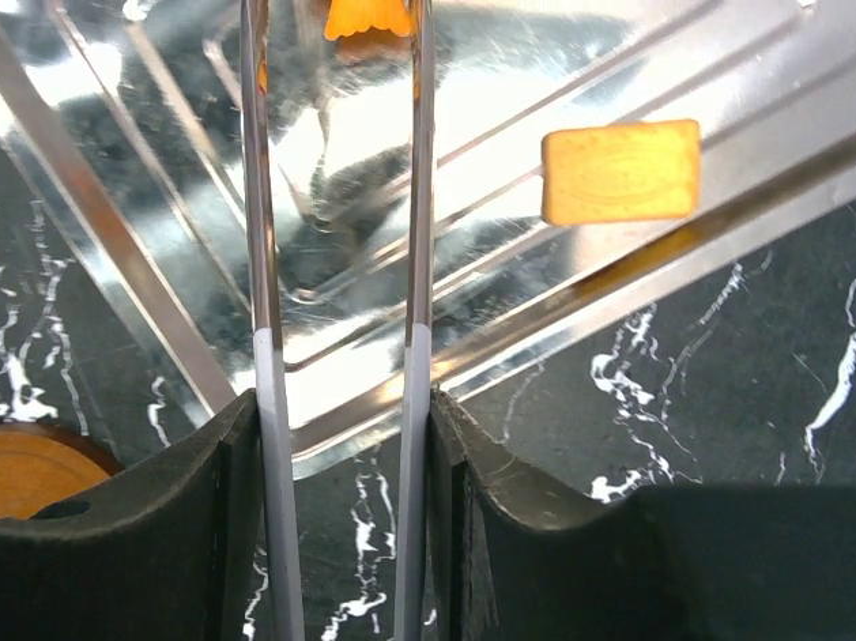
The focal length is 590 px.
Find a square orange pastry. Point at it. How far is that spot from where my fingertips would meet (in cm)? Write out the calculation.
Where the fingertips would meet: pixel (345, 402), depth ≈ 14.9 cm
Square orange pastry: pixel (622, 169), depth ≈ 21.7 cm
Forward = object depth - fingertip depth = 21.7 - 14.9 = 6.8 cm
Right of the fingertips ≈ 9.9 cm
Down from the fingertips ≈ -7.8 cm
Total distance = √(forward² + right² + down²) = √(6.8² + 9.9² + (-7.8)²) = 14.3 cm
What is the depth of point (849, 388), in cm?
24.6
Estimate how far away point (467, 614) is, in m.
0.090
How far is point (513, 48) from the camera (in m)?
0.217
